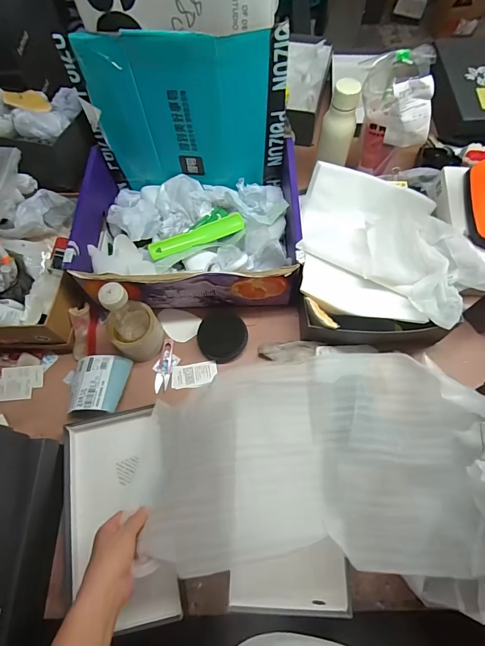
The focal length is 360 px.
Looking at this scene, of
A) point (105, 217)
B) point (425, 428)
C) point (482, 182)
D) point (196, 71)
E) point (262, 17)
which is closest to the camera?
point (425, 428)

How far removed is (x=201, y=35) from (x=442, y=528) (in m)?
0.726

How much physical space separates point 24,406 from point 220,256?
45.5 centimetres

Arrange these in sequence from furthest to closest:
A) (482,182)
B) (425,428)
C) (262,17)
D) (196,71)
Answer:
(482,182) → (196,71) → (262,17) → (425,428)

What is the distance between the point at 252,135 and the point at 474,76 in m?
0.595

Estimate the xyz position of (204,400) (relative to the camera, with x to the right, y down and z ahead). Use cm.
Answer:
(-5.8, 11.8, 54.8)

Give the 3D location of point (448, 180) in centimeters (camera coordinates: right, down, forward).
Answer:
(39.4, -27.2, 69.2)

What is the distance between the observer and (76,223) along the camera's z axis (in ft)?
2.120

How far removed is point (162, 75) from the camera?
23.04 inches

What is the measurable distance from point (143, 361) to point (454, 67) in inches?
38.36

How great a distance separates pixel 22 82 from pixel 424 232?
36.52 inches

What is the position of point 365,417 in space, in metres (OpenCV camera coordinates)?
(0.163, 0.125, 0.479)

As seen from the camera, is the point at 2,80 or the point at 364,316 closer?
the point at 364,316

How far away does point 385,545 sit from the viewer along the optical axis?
43.4cm

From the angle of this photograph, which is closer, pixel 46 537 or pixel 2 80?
pixel 46 537

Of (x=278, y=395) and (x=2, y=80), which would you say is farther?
(x=2, y=80)

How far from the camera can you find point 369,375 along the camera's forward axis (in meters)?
0.485

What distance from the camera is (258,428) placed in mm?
506

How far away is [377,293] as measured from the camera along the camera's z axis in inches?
25.84

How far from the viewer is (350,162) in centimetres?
78.6

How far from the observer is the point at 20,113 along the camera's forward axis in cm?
62.6

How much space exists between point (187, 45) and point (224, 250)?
0.311 meters

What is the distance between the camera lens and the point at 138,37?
54.0 centimetres
